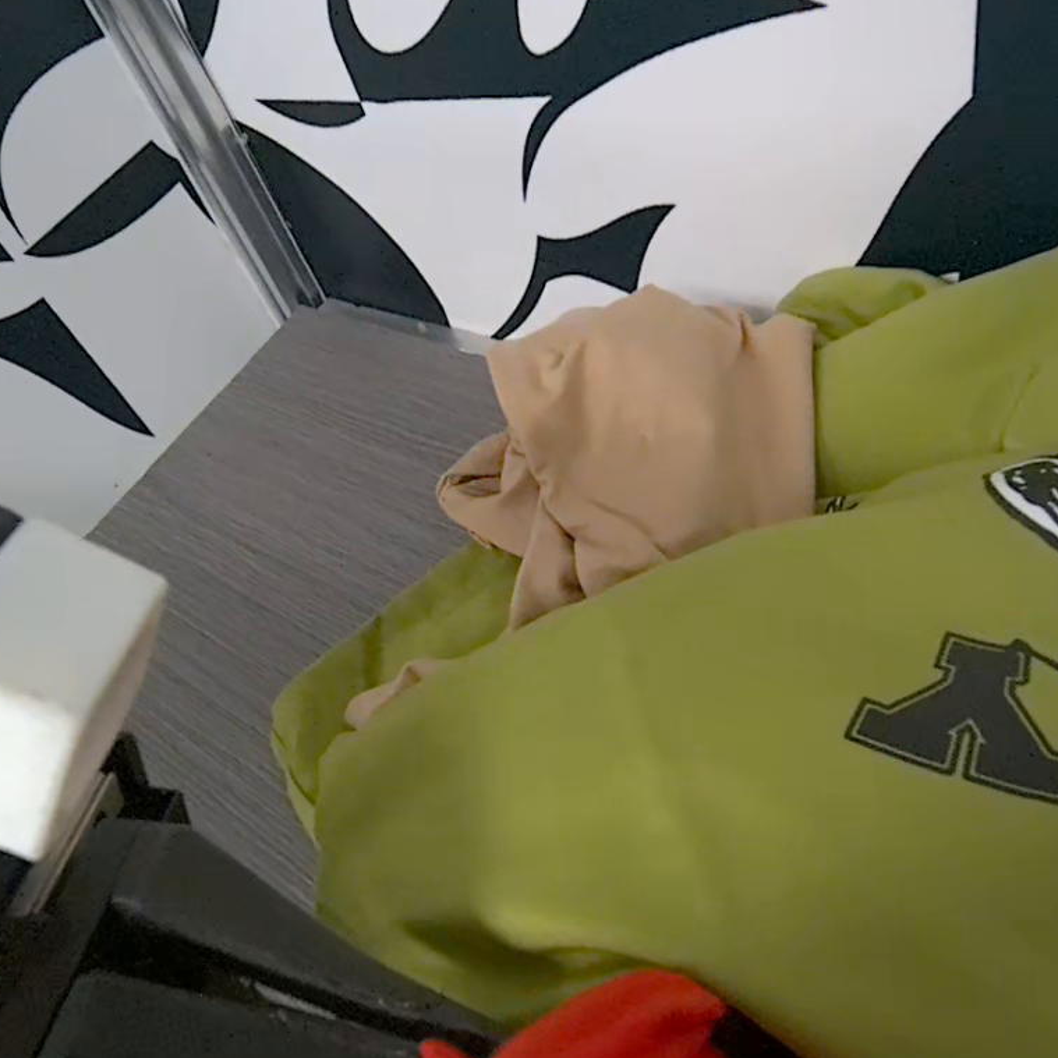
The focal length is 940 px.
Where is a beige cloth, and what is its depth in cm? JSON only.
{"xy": [647, 452], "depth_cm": 34.8}
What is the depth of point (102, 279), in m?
0.62
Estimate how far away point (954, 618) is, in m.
0.22
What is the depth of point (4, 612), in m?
0.12
